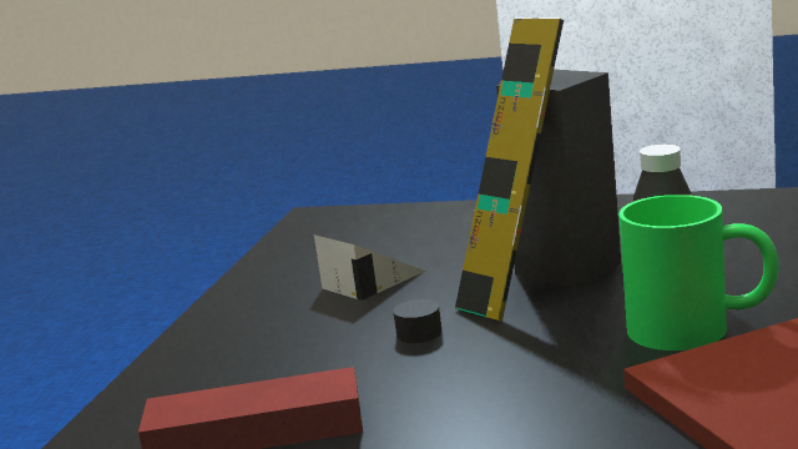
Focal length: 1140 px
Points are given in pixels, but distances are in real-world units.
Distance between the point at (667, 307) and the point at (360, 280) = 27.6 centimetres
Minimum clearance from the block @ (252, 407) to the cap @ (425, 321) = 9.2 centimetres
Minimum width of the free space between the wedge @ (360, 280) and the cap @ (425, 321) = 7.7 centimetres
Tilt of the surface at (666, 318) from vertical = 0 deg
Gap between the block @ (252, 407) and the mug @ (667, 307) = 20.4 centimetres
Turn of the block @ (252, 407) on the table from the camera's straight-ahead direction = 87 deg
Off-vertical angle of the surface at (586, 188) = 0 deg
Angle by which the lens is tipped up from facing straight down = 72 deg
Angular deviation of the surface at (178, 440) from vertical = 0 deg
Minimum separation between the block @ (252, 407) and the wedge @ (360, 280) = 18.2 centimetres
